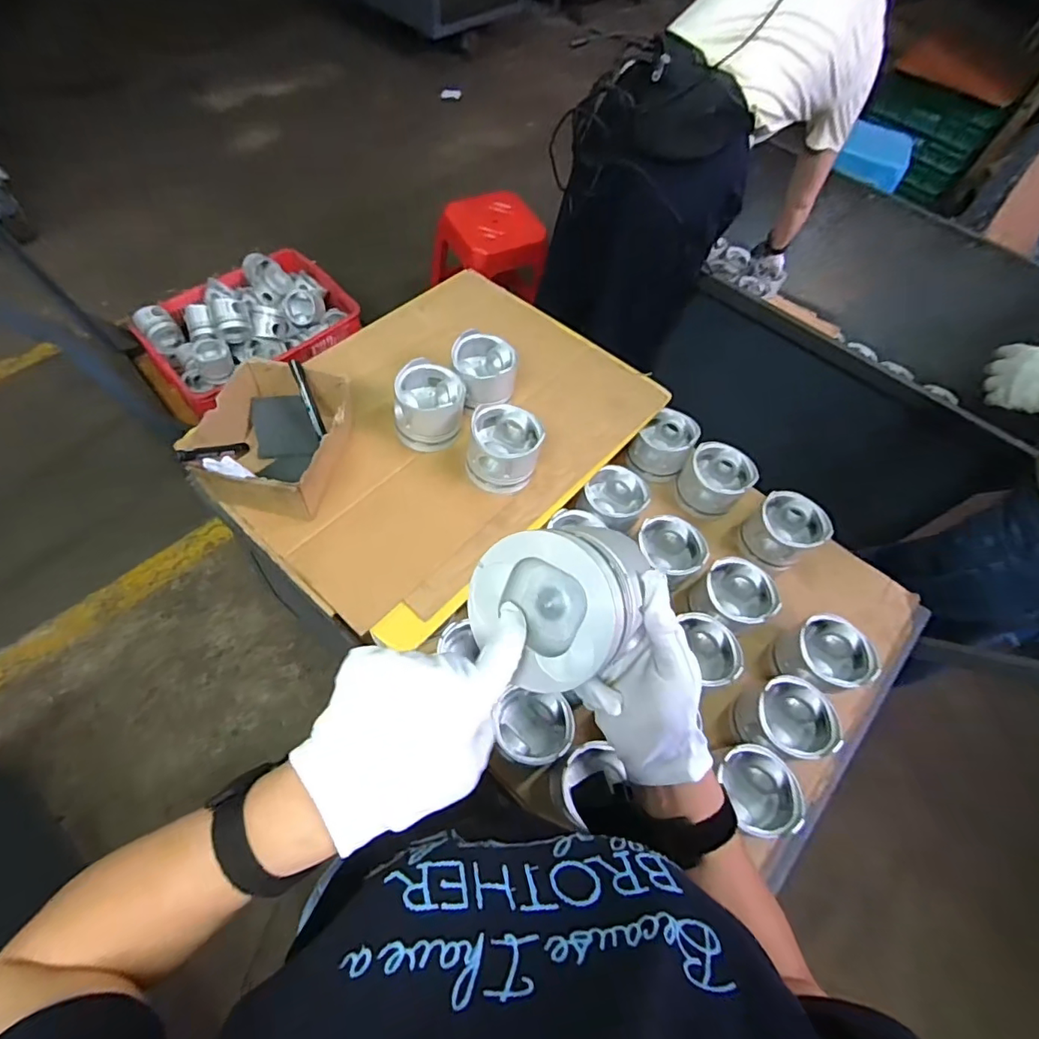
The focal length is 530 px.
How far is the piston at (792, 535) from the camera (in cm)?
85.4
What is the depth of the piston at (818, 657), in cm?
75.2
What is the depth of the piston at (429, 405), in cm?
81.4
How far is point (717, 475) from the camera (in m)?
0.865
